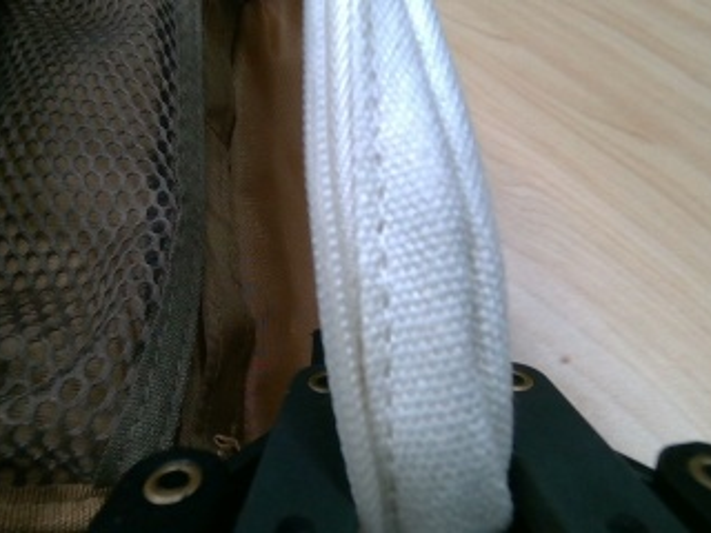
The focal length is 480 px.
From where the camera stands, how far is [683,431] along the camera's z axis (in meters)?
0.181

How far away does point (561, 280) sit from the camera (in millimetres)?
219

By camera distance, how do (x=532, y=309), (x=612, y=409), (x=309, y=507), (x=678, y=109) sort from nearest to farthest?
(x=309, y=507) → (x=612, y=409) → (x=532, y=309) → (x=678, y=109)

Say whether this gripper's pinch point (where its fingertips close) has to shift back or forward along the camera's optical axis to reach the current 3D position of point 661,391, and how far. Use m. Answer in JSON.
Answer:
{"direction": "forward", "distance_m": 0.077}

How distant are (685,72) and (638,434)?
0.219m

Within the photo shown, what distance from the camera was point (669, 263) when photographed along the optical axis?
0.218 m

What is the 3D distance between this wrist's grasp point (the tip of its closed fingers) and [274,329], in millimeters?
88

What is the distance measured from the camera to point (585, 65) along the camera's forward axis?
0.292m

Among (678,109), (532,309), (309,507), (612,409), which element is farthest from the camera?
(678,109)

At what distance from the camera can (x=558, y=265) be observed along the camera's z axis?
22.3 cm

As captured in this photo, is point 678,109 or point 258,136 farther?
point 678,109

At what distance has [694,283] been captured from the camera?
0.212 meters

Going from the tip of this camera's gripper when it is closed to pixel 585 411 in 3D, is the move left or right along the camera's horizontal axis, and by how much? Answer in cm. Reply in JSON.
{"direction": "right", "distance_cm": 8.2}

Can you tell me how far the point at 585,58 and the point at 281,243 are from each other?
22.7 cm

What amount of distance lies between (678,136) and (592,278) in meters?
0.106

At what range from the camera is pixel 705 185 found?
239mm

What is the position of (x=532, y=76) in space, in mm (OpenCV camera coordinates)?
(106, -115, 291)

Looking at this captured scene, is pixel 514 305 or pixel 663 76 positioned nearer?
pixel 514 305

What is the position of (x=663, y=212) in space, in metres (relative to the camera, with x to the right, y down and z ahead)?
(0.148, -0.026, 0.233)

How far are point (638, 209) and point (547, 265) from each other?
0.186ft

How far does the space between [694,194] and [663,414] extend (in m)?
0.115

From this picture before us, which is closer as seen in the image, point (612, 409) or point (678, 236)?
point (612, 409)

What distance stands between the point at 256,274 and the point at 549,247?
0.136 meters

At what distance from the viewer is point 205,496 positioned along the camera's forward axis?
0.057 meters

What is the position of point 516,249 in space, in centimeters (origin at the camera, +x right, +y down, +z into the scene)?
(7.6, -0.8, 22.9)

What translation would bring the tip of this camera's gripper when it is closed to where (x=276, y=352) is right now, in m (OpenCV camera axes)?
(-0.037, 0.026, 0.073)

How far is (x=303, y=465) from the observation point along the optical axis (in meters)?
0.061
